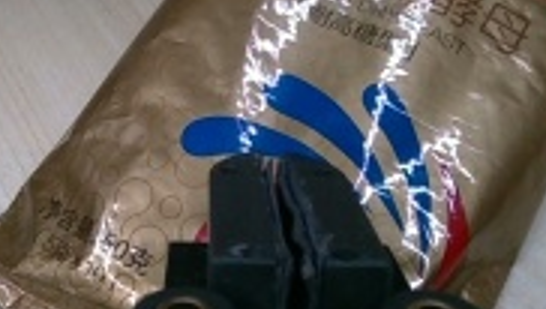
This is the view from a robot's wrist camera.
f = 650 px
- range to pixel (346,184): 8.8 cm
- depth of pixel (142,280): 9.7 cm
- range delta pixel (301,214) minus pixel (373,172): -3.2 cm
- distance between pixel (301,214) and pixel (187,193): 3.6 cm
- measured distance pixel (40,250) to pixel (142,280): 2.9 cm
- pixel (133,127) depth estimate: 12.1 cm
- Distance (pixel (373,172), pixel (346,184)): 2.9 cm
